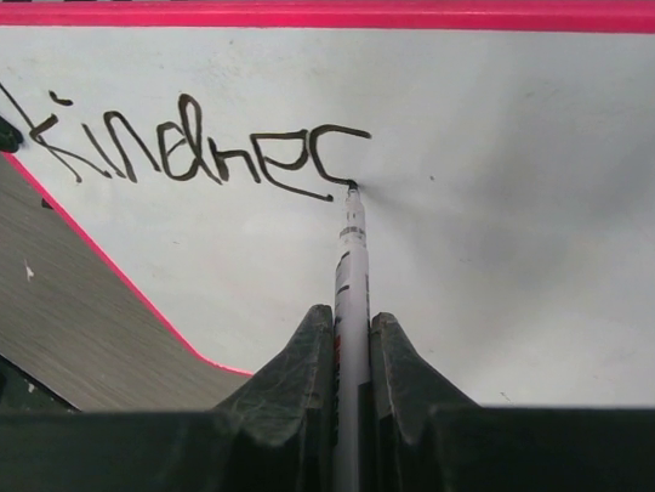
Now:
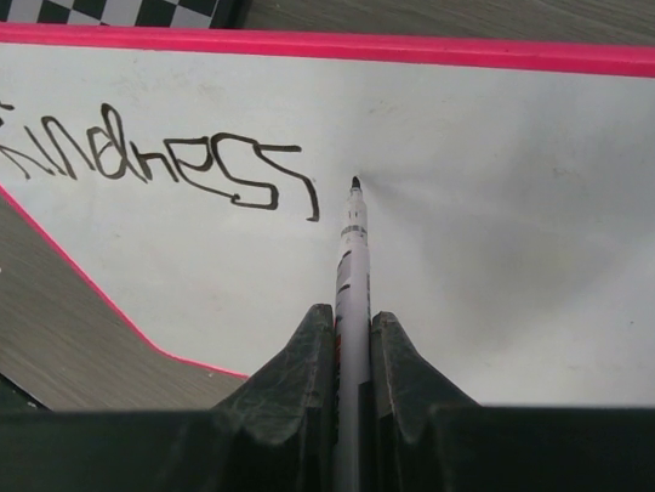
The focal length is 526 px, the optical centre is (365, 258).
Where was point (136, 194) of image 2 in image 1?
[203, 197]
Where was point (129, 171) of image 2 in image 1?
[201, 172]
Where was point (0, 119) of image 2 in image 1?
[54, 116]
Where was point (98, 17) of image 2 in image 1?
[128, 3]
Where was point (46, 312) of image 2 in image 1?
[83, 318]
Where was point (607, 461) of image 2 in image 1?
on the gripper
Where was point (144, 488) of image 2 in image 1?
on the gripper
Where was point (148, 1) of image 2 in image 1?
out of view
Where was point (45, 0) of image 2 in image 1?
out of view
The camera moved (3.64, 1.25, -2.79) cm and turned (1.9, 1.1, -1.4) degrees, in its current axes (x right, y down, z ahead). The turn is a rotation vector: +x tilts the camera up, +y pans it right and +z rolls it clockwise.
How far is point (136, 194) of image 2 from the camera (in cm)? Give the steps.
Same point in image 1: (203, 197)
Lens distortion: small
Corrected for the turn = (203, 197) rotated by (-1.9, -1.1, 1.4) degrees = (194, 210)
Disparity in x = 194 - 136 = 58 px
Pixels from centre = 194 - 365 = -171 px
Depth = (focal length × move right - pixels from centre × move ahead) / disparity = (526 × 3.64 - (-171) × (-2.79)) / 58 = (1914.64 - 477.09) / 58 = 1437.55 / 58 = 24.8 cm
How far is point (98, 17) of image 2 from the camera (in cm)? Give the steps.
Same point in image 1: (128, 3)
Lens distortion: small
Corrected for the turn = (128, 3) rotated by (-1.9, -1.1, 1.4) degrees = (126, 16)
Disparity in x = 126 - 98 = 28 px
Pixels from centre = 126 - 365 = -239 px
Depth = (focal length × move right - pixels from centre × move ahead) / disparity = (526 × 3.64 - (-239) × (-2.79)) / 28 = (1914.64 - 666.81) / 28 = 1247.83 / 28 = 44.6 cm
